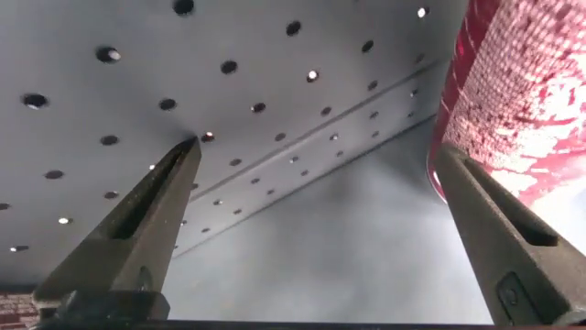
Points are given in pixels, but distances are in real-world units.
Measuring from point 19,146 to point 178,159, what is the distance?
0.05 meters

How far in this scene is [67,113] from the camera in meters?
0.09

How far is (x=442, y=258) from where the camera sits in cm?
17.6

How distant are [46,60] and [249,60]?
0.06 m

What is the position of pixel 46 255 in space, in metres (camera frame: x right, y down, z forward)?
(-0.118, 0.041, 0.142)

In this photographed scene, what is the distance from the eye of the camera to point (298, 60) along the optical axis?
0.11 metres

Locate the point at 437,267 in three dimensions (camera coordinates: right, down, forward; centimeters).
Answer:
(8.5, 5.8, 17.5)

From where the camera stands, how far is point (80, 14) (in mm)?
71

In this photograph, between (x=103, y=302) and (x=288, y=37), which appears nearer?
(x=103, y=302)

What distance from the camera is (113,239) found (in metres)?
0.08

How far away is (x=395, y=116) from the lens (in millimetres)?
177

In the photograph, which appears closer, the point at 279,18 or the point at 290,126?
the point at 279,18

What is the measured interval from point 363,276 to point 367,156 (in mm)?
77

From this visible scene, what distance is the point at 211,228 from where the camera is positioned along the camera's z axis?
0.646 feet

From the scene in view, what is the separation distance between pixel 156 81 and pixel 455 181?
0.11m

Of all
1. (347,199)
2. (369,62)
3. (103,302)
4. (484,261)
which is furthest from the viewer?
(347,199)

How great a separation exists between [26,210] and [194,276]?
11.0cm

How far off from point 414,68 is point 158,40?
0.377ft

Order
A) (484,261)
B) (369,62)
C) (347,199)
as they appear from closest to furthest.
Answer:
1. (484,261)
2. (369,62)
3. (347,199)

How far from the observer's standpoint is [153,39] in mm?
83

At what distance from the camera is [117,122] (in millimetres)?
100

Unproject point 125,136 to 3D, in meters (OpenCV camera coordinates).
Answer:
(-0.059, -0.012, 0.106)

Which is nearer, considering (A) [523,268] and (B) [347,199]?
(A) [523,268]
